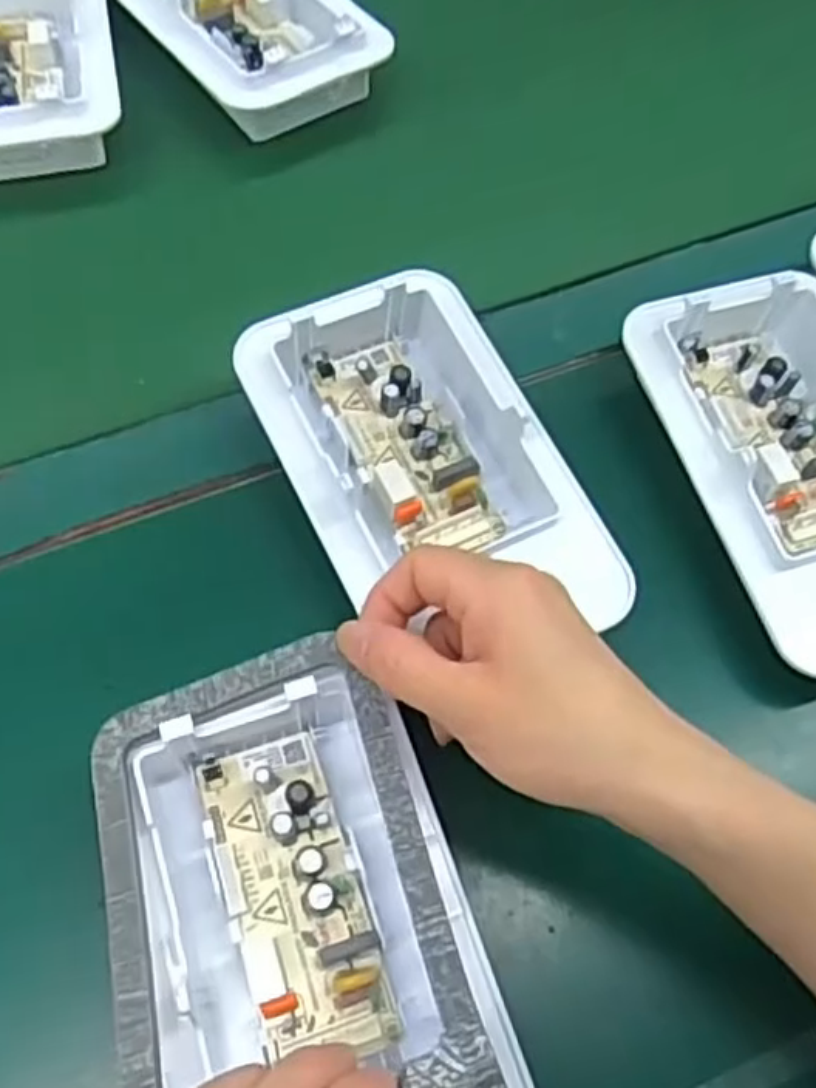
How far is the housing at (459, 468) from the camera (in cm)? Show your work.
Endpoints: (387, 276), (600, 630)
Physical size ≈ 16.4 cm
Size in pixels = sqrt((600 - 387)^2 + (630 - 276)^2) = 413 px
Focal length ≈ 940 px
Depth = focal length * physical size / size in pixels = 940 * 16.4 / 413 = 37.3 cm
